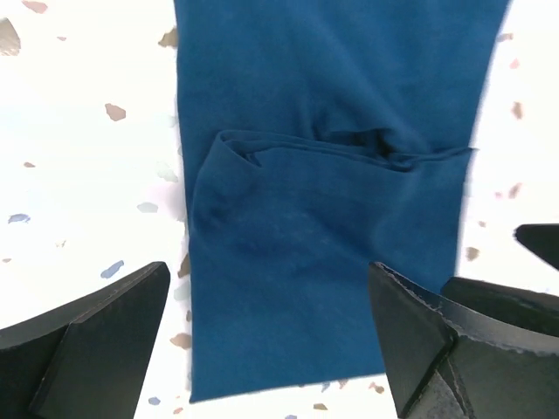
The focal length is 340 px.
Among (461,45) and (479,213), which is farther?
(479,213)

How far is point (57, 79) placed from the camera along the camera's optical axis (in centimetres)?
17.1

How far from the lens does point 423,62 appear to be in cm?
22.7

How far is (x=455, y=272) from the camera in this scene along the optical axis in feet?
0.916

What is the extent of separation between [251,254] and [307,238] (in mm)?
39

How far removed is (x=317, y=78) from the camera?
19.9 centimetres

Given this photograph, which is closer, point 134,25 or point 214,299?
point 134,25

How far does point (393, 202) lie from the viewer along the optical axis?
23.2cm

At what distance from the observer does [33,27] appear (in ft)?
0.532

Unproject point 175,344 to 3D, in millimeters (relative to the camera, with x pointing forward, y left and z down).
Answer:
(235, 76, 92)

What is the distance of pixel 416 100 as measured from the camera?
9.09 inches

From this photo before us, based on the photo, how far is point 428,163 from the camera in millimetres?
230

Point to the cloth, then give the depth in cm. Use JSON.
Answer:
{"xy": [341, 148], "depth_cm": 21.3}

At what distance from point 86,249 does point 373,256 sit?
18.2 centimetres

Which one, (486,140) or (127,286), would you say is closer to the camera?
(127,286)

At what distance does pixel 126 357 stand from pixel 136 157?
0.121 m

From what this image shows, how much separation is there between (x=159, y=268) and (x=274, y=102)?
0.387 feet

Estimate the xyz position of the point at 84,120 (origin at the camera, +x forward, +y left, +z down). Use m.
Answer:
(0.180, 0.107, -0.049)
